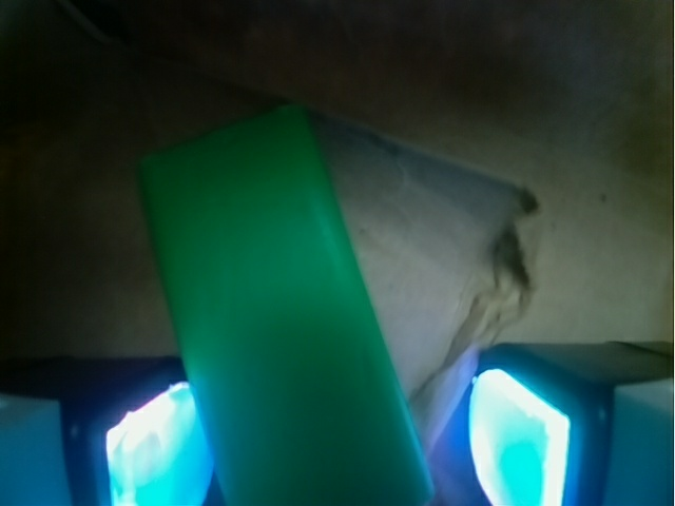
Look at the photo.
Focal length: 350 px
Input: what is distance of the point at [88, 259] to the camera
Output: around 0.07 m
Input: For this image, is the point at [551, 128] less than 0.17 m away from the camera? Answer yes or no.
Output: yes
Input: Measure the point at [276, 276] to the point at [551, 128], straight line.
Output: around 0.07 m
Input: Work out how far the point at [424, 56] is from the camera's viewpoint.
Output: around 0.07 m
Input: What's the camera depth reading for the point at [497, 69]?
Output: around 0.07 m
